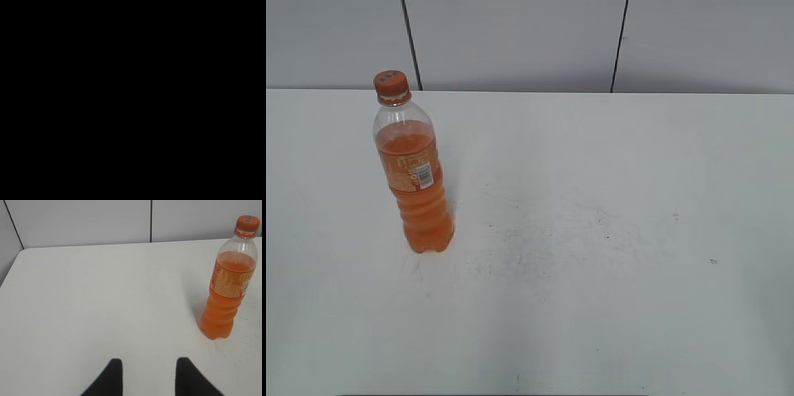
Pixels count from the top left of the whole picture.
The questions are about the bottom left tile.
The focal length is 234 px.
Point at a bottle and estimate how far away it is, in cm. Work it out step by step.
Pixel: (227, 291)
Opposite edges: (213, 272), (249, 282)
Size in the image = √((249 − 213)² + (282 − 272)²) = 37 px
Actual size ≈ 5.8 cm
Distance from the camera = focal length × actual size / size in the image = 234 × 5.8 / 37 = 36.7 cm
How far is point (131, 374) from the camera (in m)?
0.40
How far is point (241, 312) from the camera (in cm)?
51.5
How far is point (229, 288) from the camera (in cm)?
37.7
